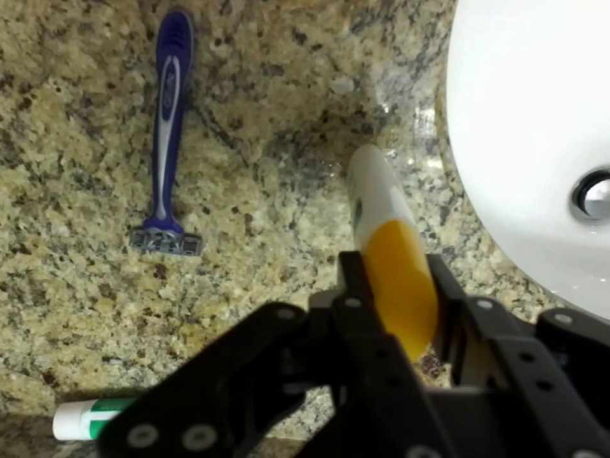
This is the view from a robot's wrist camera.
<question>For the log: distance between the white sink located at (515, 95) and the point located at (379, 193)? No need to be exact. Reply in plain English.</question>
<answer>I'd say 11 cm.</answer>
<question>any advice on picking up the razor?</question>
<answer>Grip it by the handle and keep clear of the blade head.</answer>
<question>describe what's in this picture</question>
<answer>A black gripper is at a white and yellow-orange cylindrical item on a speckled stone counter, with a razor, a partly hidden green-and-white tube and a white basin around it.</answer>
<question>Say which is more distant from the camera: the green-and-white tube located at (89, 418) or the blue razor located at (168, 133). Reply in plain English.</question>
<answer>The green-and-white tube sits farther back.</answer>
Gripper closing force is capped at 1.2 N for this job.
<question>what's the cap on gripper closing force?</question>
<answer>1.2 N</answer>
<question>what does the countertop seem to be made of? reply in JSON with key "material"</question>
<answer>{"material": "speckled stone, looks like granite"}</answer>
